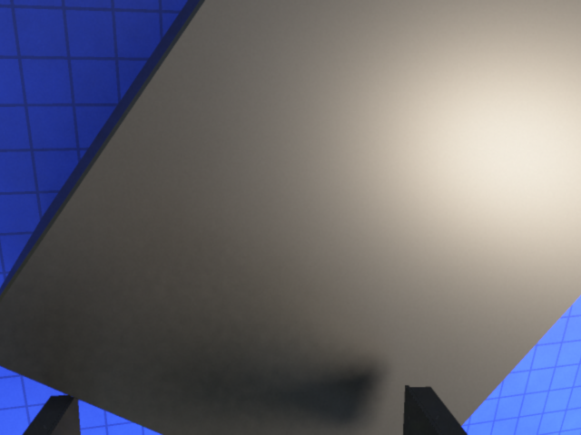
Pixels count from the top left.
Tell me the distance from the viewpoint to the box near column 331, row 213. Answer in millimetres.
About 122 millimetres.
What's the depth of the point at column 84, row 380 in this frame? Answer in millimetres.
The camera is 119 millimetres from the point at column 84, row 380.
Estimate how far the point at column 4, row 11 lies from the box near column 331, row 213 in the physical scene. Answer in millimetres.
It's about 145 millimetres.
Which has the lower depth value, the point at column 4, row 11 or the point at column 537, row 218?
It looks like the point at column 537, row 218 is nearer.
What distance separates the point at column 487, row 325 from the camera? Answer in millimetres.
It's about 149 millimetres away.
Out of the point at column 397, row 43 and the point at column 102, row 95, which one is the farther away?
The point at column 102, row 95 is deeper.
